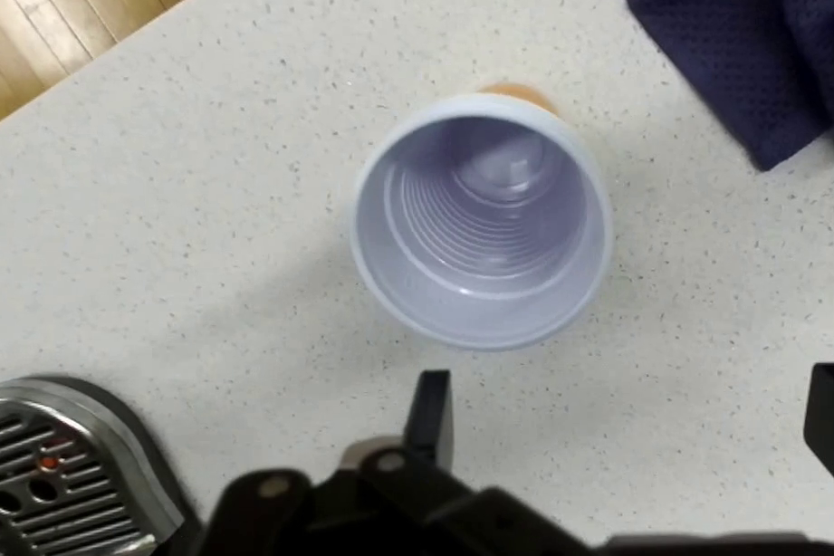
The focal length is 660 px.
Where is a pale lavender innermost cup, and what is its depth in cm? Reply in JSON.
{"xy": [487, 244], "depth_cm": 30.5}
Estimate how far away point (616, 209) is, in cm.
36.4
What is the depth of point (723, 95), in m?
0.330
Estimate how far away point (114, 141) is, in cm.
36.7
